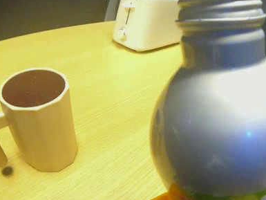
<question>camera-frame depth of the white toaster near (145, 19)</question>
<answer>Approximately 54.3 centimetres</answer>
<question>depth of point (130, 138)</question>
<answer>Approximately 34.1 centimetres</answer>
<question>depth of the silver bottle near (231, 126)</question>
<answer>Approximately 6.0 centimetres</answer>
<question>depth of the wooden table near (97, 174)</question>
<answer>Approximately 28.0 centimetres</answer>
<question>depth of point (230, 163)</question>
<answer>Approximately 6.0 centimetres</answer>
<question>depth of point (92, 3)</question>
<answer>Approximately 109.9 centimetres</answer>
